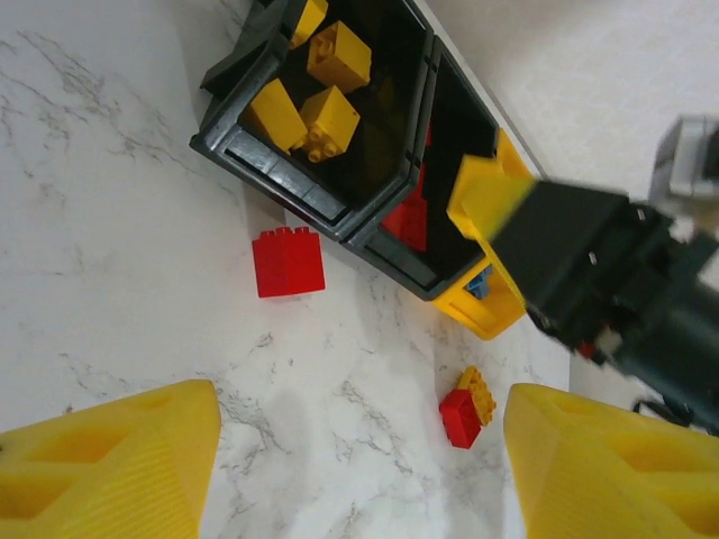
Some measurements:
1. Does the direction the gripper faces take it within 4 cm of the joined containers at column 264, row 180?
No.
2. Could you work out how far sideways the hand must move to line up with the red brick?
Left 5 cm.
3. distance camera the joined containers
Approx. 26 cm.
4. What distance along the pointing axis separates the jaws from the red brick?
Approx. 17 cm.
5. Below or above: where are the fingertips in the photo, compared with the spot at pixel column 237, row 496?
Above.
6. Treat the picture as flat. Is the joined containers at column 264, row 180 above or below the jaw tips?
Above.
